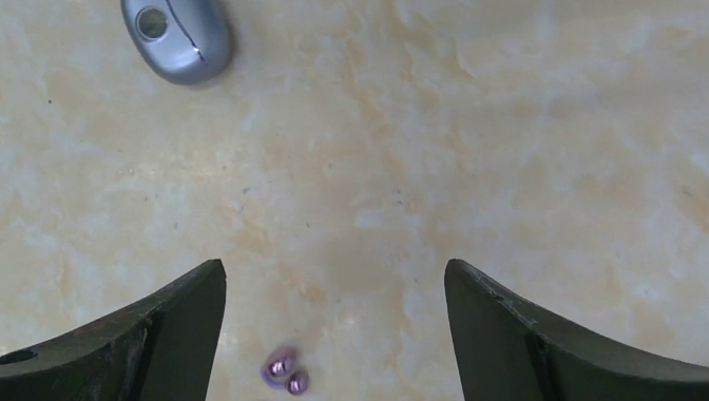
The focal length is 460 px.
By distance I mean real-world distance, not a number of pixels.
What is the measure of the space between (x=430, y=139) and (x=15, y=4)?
24.6 cm

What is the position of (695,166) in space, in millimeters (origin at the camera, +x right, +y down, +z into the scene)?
(204, -20, 273)

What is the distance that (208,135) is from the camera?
0.260m

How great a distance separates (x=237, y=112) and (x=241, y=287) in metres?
0.101

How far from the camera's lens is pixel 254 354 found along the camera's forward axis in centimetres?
26.7

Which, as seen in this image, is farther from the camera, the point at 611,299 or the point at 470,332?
the point at 611,299

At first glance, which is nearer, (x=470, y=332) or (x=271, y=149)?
(x=470, y=332)

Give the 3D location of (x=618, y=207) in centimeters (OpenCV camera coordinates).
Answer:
(15.7, 0.4, 27.3)

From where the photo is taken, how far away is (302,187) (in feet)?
0.865

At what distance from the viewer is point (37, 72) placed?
254 millimetres

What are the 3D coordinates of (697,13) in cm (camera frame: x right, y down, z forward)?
(20.1, -10.9, 26.9)

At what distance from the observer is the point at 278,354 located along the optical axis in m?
0.268

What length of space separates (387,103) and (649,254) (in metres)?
0.182

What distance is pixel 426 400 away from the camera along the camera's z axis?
0.895ft

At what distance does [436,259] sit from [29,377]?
23.0 cm

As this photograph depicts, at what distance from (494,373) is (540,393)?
24 mm

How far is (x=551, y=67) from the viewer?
0.267 metres

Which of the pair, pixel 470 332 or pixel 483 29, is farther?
pixel 483 29

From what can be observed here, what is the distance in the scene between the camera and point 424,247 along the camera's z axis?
268 millimetres

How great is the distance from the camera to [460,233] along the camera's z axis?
0.269 m

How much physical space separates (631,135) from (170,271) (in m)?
0.283
